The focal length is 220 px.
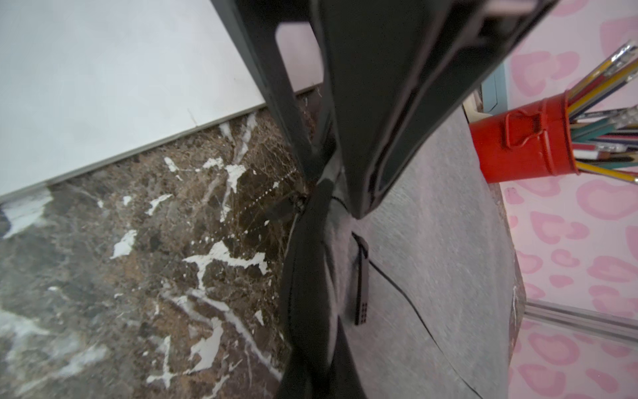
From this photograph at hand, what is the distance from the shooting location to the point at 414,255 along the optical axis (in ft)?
0.534

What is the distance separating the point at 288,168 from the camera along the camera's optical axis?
172 mm

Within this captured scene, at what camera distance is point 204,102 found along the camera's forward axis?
5.10 inches

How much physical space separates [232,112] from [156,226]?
0.075 metres

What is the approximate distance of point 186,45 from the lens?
0.128 m

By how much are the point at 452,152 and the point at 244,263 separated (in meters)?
0.217

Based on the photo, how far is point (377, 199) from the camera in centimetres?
9.0

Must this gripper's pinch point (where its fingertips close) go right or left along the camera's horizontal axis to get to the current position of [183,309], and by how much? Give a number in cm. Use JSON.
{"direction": "left", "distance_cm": 7.7}

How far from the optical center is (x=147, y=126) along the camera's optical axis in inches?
4.49

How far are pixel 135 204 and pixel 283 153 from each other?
95mm

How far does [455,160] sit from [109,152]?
270mm

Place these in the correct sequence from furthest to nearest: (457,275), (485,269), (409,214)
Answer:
(485,269) → (457,275) → (409,214)

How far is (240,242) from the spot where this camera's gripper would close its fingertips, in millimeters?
77

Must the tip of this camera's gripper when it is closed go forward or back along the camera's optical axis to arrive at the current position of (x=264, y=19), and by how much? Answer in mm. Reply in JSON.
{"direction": "back", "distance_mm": 29}

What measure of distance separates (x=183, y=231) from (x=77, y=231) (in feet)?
0.143

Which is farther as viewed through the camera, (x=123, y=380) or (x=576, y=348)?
(x=576, y=348)

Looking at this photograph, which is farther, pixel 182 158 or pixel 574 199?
pixel 574 199

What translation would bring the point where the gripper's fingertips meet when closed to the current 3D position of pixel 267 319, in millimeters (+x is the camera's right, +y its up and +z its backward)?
(-35, -26, -60)

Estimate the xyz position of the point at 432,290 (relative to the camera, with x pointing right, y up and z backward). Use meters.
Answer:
(0.090, -0.065, -0.174)

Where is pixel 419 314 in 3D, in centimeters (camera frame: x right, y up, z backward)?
(7.4, -7.7, -16.2)

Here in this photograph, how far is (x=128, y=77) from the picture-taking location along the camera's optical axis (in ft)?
0.368

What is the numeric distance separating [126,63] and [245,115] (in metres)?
0.064

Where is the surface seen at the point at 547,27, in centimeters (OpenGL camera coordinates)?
(35.7, 24.9, -34.5)

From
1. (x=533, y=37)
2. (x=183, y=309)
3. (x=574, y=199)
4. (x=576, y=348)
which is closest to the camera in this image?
(x=183, y=309)

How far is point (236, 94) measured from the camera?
0.141 meters

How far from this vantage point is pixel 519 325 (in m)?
0.459

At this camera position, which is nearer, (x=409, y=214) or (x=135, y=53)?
(x=135, y=53)
